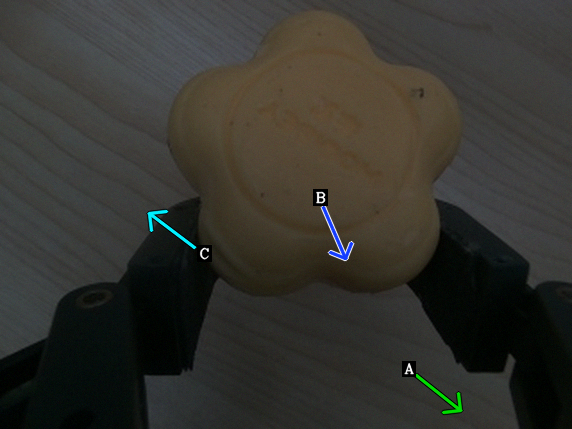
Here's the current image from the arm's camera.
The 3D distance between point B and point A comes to 12.9 cm.
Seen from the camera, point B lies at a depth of 6.5 cm.
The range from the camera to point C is 15.0 cm.
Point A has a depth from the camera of 15.4 cm.
